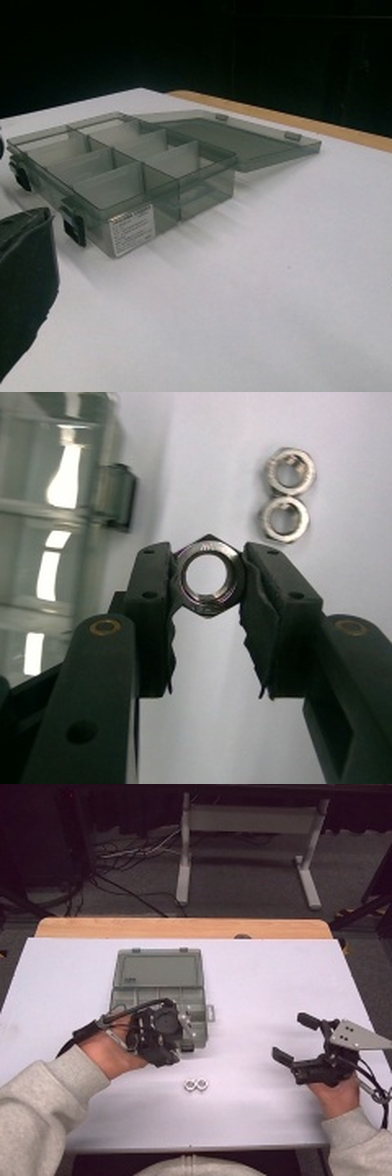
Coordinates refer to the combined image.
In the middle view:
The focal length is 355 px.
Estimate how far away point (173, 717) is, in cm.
17.6
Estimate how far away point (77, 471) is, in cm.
17.3
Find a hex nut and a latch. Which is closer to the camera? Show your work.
Hex nut: pixel (210, 576), depth ≈ 17.3 cm
Latch: pixel (115, 493), depth ≈ 14.3 cm
Depths: 14.3 < 17.3
Answer: latch
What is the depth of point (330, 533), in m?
0.168
